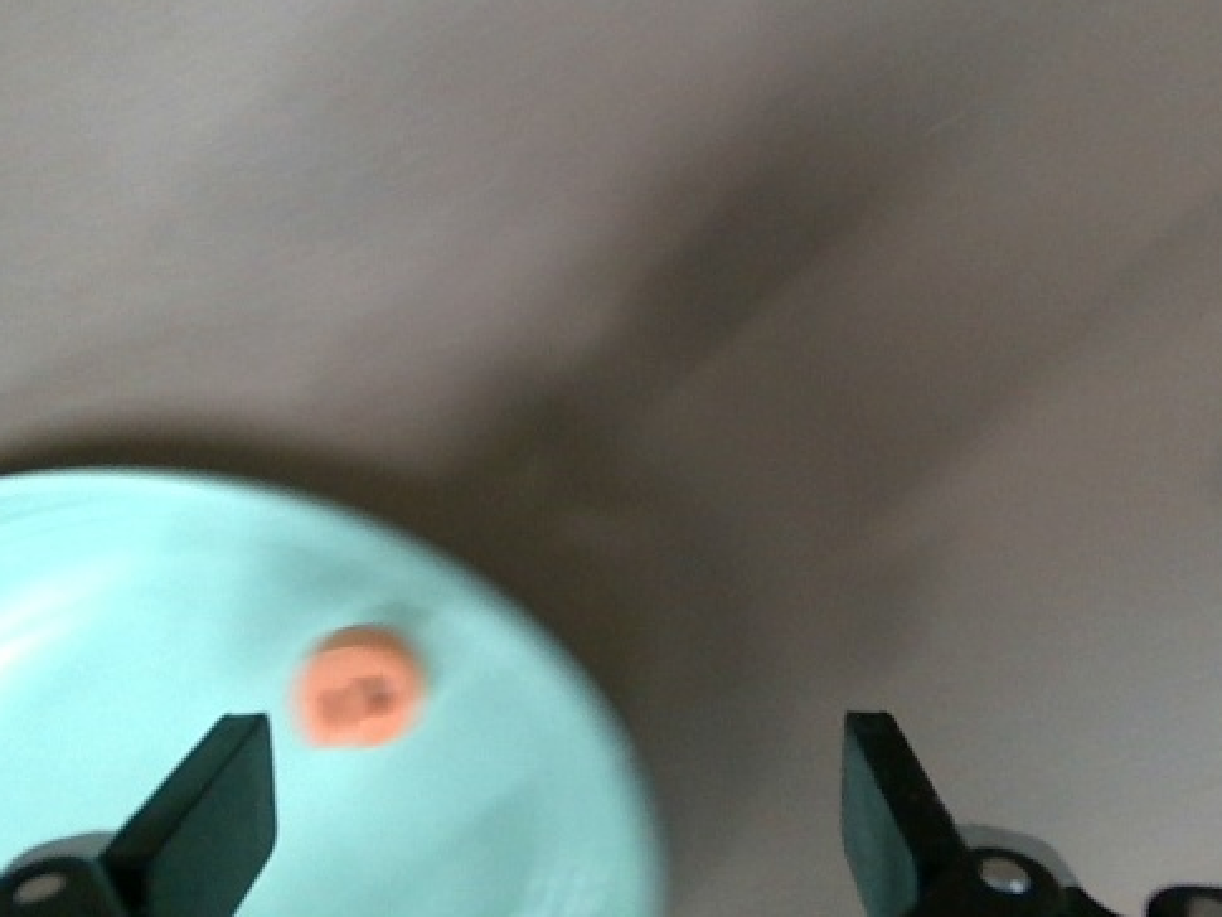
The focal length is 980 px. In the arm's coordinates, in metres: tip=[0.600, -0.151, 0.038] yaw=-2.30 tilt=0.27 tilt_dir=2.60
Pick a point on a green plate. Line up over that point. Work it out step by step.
Green plate: at (28, 643)
Going straight down, the gripper lands at: (561, 590)
Offset right in the image ≈ -0.109 m
Offset up in the image ≈ -0.004 m
Image right, in the arm's axes = (cos(yaw), sin(yaw)) = (cos(-2.30), sin(-2.30)) = (-0.666, -0.746)
Image up, in the arm's axes = (-sin(yaw), cos(yaw)) = (0.746, -0.666)
Move = offset right × image right + offset up × image up = -0.109 × (-0.666, -0.746) + (-0.004) × (0.746, -0.666) = (0.070, 0.084) m
Goal = tip + move = (0.600, -0.151) + (0.070, 0.084) = (0.670, -0.067) m
Length of the move = √(0.070² + 0.084²) = 0.109 m
Lined up before moving (within 0.02 m)? 0.109 ≥ 0.02, so no
